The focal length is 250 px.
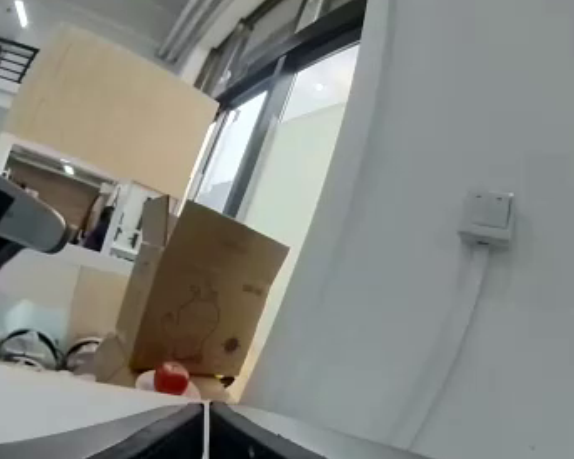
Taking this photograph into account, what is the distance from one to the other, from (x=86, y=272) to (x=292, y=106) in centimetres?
156.0

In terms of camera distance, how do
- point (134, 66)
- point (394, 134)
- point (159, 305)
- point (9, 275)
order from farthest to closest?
point (134, 66) > point (9, 275) > point (394, 134) > point (159, 305)

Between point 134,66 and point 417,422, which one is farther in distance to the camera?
point 134,66

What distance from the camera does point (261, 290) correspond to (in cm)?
70.9

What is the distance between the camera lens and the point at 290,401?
1.582 ft

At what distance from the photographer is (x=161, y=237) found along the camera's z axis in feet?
1.705

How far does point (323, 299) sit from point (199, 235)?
308 millimetres

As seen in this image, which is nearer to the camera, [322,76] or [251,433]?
[251,433]

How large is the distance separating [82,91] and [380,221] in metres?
1.325

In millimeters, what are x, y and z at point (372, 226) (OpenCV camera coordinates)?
(177, -8, 548)

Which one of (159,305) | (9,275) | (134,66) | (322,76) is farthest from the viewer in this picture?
(322,76)

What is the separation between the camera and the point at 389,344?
426 millimetres

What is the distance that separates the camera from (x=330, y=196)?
63.1 centimetres

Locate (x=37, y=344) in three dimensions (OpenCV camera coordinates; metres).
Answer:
(-1.032, 0.455, 0.646)

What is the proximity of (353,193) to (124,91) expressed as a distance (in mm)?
1189

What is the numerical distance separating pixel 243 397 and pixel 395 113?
779mm

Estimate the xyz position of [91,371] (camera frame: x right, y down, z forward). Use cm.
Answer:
(-52.6, 38.5, 48.1)

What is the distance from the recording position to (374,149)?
61.6cm

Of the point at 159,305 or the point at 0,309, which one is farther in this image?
the point at 0,309

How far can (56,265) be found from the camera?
86.7 cm

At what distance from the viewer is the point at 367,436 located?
36.1cm

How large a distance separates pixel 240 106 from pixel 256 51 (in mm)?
956

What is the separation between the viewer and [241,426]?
73 mm
